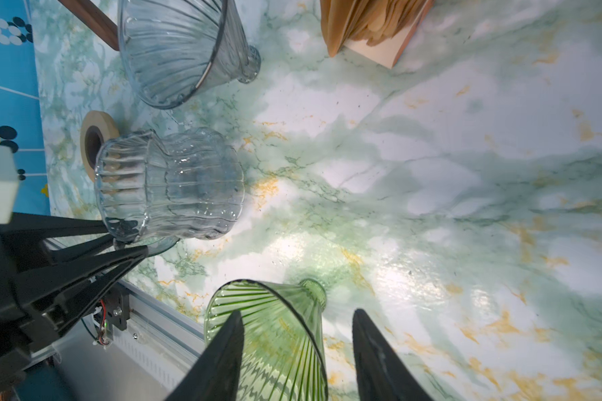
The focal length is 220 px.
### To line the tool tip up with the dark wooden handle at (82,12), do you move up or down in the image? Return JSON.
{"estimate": "up"}

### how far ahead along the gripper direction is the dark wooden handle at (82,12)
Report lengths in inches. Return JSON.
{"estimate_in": 8.7}

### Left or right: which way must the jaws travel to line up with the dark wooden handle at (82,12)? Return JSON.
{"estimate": "left"}

